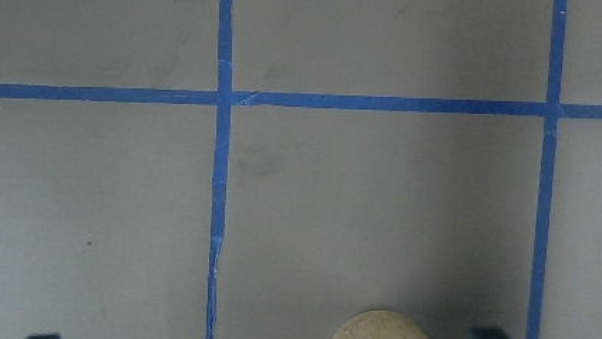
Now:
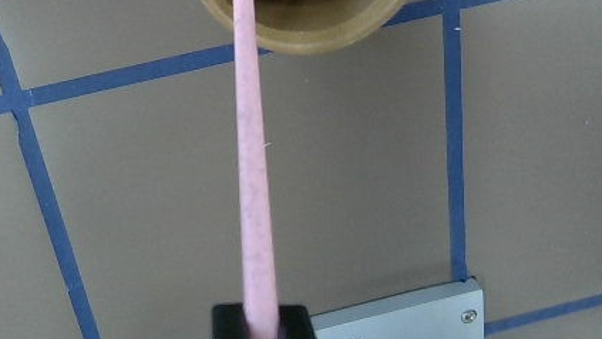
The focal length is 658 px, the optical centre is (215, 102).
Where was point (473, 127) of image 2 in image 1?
out of view
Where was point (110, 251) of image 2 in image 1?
out of view
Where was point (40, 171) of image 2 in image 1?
out of view
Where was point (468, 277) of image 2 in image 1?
out of view
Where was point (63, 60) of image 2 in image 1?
out of view
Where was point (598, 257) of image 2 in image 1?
out of view
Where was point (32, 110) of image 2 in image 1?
out of view
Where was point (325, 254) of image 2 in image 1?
out of view
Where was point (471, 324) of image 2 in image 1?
out of view
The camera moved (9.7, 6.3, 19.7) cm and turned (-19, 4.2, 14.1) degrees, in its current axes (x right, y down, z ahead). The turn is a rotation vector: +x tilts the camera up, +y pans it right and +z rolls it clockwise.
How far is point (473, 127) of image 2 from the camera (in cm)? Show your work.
Same point in image 1: out of view, so can't triangulate
Depth by eye ~ 38.3 cm
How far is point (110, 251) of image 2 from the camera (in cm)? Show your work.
Same point in image 1: out of view, so can't triangulate
Depth by eye ~ 38.3 cm
